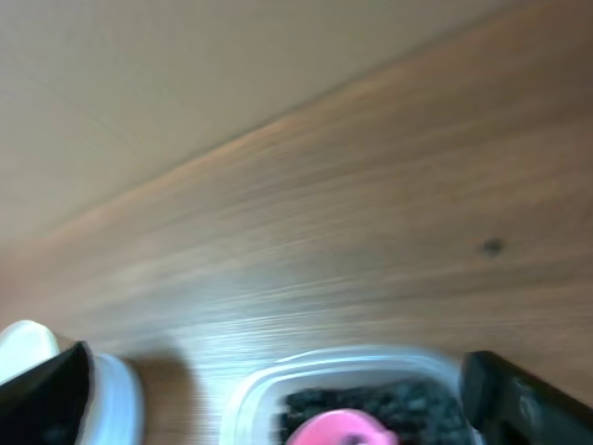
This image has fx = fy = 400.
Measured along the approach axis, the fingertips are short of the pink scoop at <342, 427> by 10 centimetres.
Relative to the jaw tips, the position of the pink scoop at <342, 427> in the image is lower.
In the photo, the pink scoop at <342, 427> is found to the right of the gripper.
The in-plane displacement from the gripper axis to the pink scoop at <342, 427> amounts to 4 centimetres to the right and 15 centimetres down.
